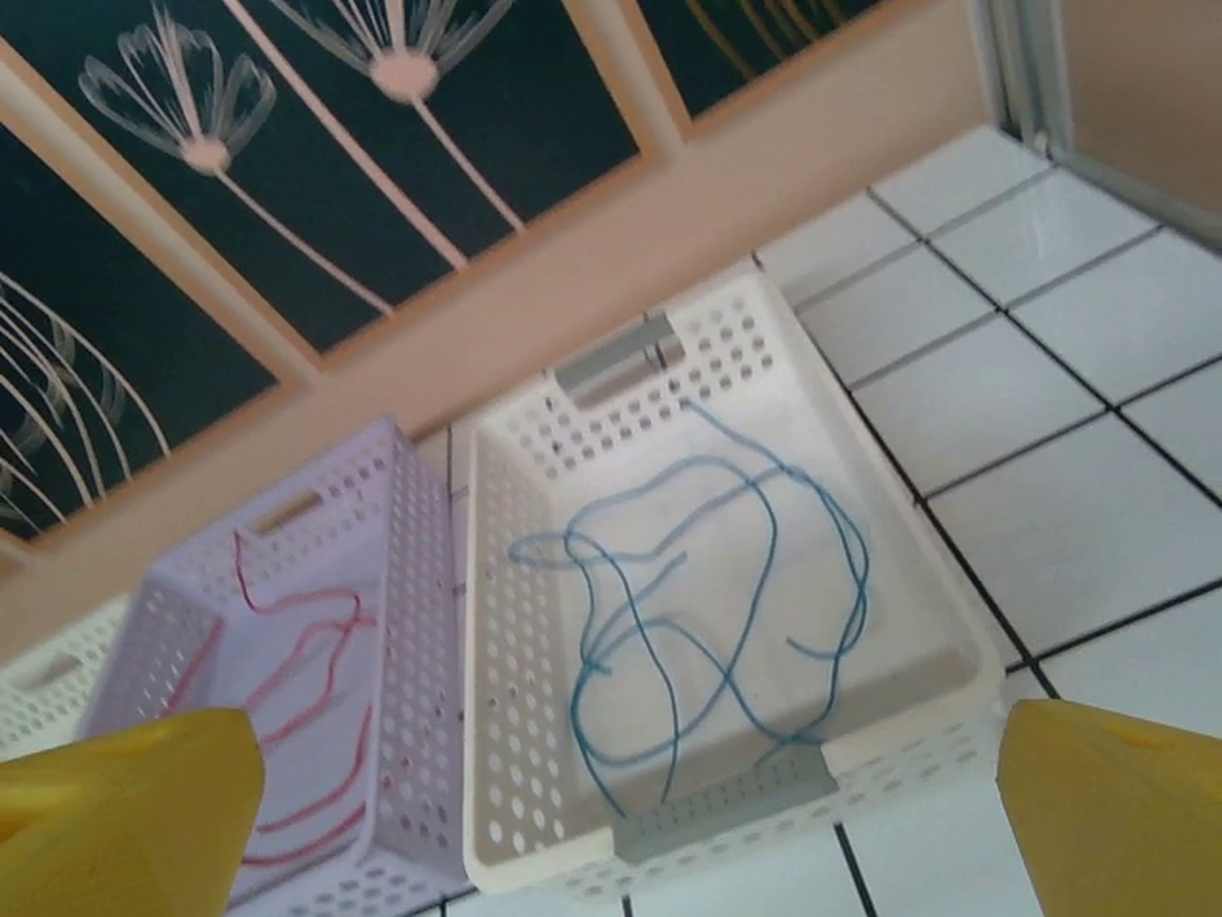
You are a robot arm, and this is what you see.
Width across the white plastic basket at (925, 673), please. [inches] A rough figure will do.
Approximately 8 in.
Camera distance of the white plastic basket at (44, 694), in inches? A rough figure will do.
About 25 in.
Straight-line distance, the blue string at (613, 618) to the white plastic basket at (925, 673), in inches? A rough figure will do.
About 7 in apart.
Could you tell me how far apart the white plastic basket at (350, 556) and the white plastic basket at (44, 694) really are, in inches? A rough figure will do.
Around 12 in, point to point.
